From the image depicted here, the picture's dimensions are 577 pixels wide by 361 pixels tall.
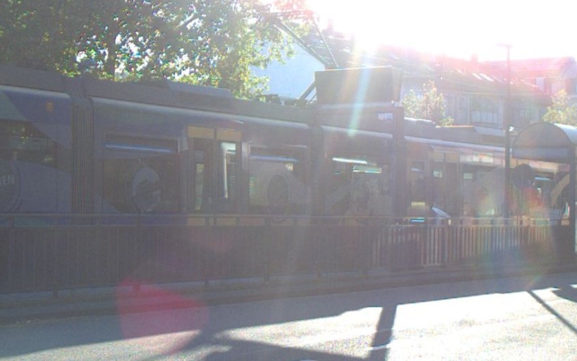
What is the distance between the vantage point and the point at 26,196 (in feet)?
53.2

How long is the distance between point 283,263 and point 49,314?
5.33 m

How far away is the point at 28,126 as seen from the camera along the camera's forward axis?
16265 mm

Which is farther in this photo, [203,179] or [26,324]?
[203,179]

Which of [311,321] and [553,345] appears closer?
[553,345]

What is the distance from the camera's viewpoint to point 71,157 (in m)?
17.0

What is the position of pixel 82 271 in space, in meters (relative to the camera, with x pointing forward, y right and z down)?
(13.50, -2.51, 1.04)

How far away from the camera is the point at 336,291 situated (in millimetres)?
17120

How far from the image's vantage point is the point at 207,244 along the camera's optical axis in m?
15.5

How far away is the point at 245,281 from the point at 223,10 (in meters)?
23.2

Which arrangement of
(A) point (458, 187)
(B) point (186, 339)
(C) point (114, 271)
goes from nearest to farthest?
1. (B) point (186, 339)
2. (C) point (114, 271)
3. (A) point (458, 187)

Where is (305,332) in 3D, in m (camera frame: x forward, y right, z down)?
(12.45, 0.19, 1.61)

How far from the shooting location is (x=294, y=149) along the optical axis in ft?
71.3

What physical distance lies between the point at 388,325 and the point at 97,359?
4342mm

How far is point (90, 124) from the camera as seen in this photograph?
56.9 feet

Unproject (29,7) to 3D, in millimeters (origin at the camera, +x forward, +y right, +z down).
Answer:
(38762, -9049, -5735)

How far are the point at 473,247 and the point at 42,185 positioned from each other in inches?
374

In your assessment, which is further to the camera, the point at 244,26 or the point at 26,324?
the point at 244,26

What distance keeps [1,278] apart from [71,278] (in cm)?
107

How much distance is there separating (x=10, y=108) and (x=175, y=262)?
3.41 meters

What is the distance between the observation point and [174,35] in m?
36.8

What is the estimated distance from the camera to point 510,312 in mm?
15320

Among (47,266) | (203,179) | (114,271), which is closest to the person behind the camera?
(47,266)
